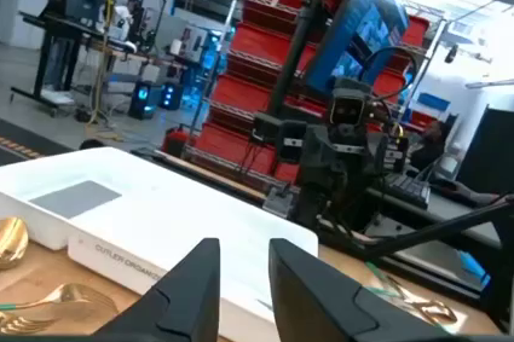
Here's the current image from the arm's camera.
Distance from the jaw tips to the white plastic compartmented tray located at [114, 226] along the approach axis in centimeters? -> 31.4
Relative to the gripper, where exactly is the fork located at [13, 324]: left/right, above/below, ahead/behind in centimeters? -> left by 17.1 / down by 15.3 / forward by 16.0
Advance the TCP 12 cm along its approach direction: would it remain short of the spoon located at [4, 244]? -> yes
